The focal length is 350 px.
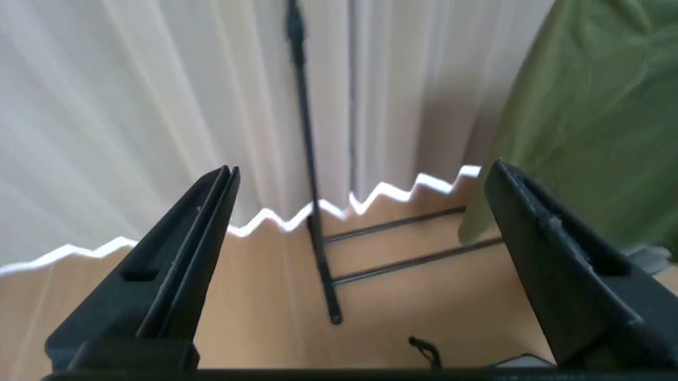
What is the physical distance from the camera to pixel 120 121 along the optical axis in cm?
87.3

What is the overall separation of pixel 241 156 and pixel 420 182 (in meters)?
0.722

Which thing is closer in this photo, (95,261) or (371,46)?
(371,46)

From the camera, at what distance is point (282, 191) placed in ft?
3.967

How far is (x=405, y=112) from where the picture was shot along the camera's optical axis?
3.476ft

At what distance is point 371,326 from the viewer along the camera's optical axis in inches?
42.54

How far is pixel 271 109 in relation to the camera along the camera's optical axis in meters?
0.941

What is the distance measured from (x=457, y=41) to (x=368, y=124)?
324 millimetres

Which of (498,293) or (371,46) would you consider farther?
(498,293)

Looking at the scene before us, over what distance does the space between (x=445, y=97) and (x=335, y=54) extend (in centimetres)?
40.9

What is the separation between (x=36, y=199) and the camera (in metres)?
1.007

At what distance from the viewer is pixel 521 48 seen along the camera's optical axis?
0.979 m

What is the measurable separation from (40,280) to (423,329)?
1.347 meters

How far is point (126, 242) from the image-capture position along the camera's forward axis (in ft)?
4.175

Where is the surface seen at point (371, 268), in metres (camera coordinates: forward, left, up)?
(1.204, -0.124, -0.266)

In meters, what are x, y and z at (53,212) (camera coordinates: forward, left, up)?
(1.062, 0.868, -0.064)

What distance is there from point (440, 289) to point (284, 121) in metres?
0.734

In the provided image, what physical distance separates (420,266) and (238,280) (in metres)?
0.628

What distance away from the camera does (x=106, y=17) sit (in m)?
0.719

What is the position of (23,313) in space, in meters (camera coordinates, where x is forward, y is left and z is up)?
(1.174, 1.058, -0.417)
